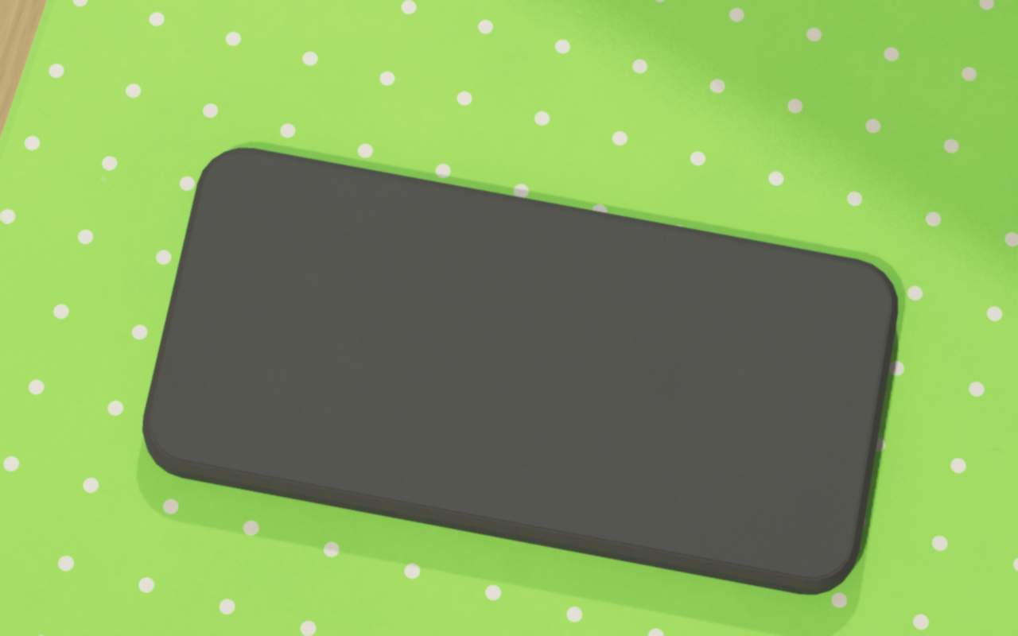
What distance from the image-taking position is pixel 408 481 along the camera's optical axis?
0.687m

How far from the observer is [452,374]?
694mm

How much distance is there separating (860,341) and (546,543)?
0.246ft

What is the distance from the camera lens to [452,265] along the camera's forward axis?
701 millimetres

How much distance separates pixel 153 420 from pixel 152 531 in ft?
0.072

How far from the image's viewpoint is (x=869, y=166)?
718 millimetres

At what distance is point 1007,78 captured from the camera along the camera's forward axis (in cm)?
72.4

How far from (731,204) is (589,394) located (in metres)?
0.053

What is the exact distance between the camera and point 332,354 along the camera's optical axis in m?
0.695

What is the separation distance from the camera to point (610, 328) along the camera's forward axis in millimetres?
697

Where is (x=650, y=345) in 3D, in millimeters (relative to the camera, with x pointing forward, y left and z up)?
(696, -28, -5)

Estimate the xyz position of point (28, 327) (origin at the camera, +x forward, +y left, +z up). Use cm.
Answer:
(70.4, 9.7, -0.2)

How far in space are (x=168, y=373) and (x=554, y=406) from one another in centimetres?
7.7

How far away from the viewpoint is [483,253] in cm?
70.2
